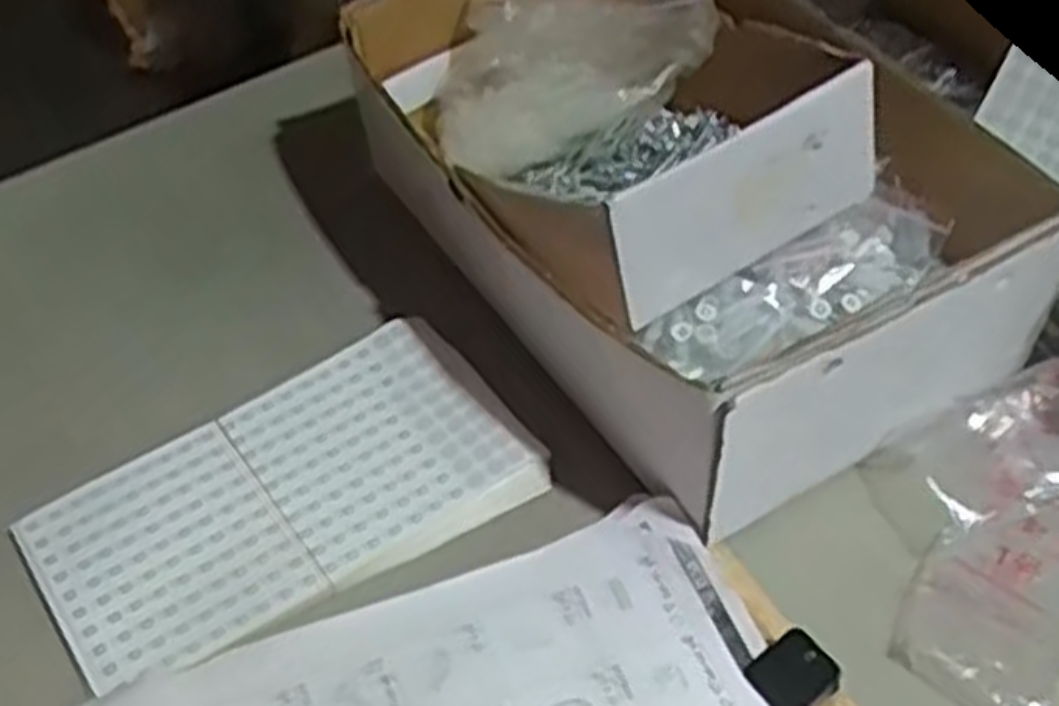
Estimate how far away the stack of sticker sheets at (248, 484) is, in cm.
55.1
